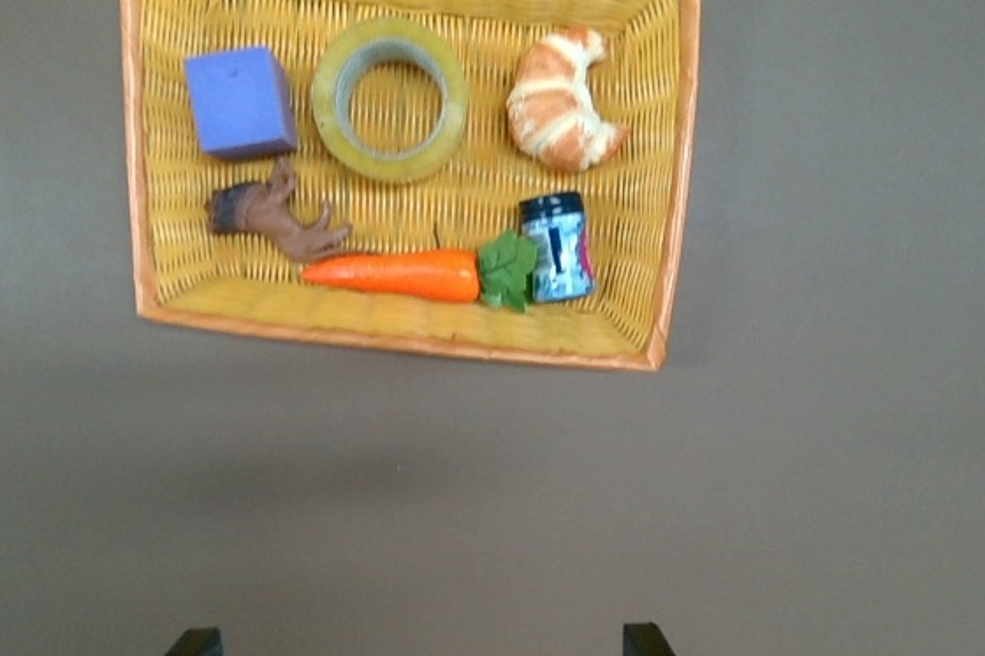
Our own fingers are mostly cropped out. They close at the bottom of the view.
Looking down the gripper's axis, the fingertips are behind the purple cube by 33 centimeters.
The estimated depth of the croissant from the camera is 49 centimeters.
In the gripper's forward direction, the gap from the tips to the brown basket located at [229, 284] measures 38 centimeters.
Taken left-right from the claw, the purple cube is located 15 centimeters to the left.
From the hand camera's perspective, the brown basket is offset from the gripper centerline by 10 centimeters up.
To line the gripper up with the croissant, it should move 8 centimeters to the right and 21 centimeters up.
